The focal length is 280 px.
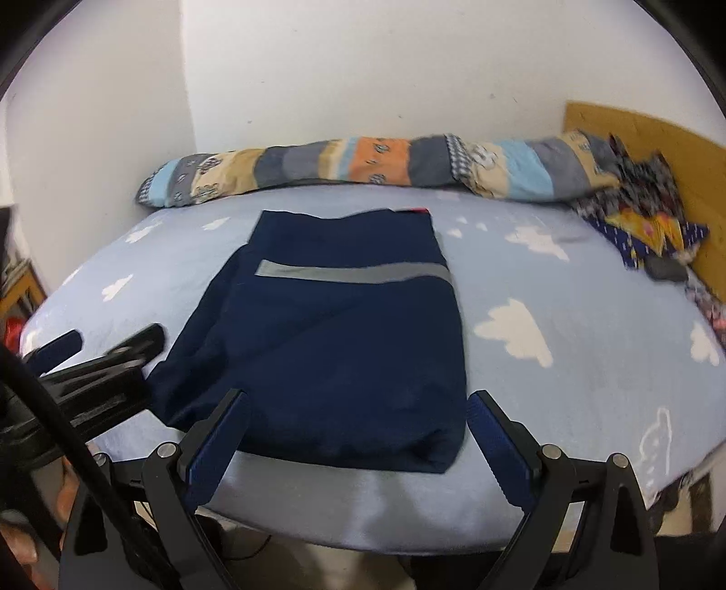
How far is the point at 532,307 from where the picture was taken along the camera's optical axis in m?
0.308

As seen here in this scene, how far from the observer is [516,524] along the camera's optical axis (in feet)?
0.432

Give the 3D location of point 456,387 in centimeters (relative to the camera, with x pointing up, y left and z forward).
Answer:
(-6.3, -8.0, 21.0)

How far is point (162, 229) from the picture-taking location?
0.705m

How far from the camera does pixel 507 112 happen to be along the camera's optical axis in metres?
0.931

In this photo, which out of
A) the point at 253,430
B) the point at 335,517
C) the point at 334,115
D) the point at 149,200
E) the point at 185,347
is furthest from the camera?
the point at 334,115

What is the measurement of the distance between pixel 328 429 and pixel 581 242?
62.2 cm

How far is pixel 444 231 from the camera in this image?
19.29 inches

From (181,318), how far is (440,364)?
0.346 m

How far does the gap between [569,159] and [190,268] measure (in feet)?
3.227

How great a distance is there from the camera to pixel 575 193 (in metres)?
0.544

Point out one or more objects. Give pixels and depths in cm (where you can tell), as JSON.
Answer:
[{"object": "folded navy garment", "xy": [327, 354], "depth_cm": 23.0}, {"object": "rolled patchwork quilt", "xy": [363, 166], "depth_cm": 72.2}, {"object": "crumpled patterned cloth", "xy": [645, 213]}, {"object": "wooden headboard", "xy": [645, 132]}]

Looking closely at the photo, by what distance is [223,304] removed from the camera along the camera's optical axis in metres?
0.277

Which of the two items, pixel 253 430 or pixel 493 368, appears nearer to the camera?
pixel 253 430

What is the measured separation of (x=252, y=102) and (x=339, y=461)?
1528 millimetres

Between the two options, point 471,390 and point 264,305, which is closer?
point 471,390

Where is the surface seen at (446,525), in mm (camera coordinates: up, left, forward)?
(-150, -62, 144)

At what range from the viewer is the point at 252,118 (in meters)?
1.092
